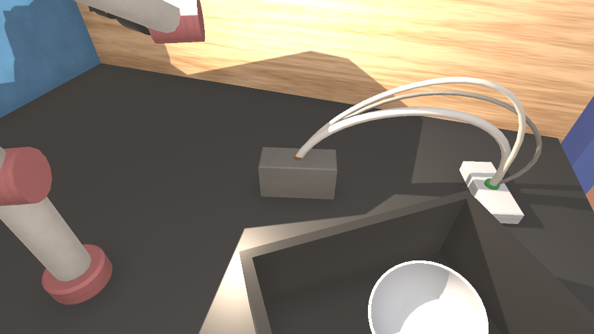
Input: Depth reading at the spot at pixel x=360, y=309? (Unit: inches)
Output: 16.6
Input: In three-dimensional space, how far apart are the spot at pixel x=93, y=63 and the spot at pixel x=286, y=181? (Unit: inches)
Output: 31.1
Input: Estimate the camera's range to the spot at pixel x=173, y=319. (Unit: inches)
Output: 16.2
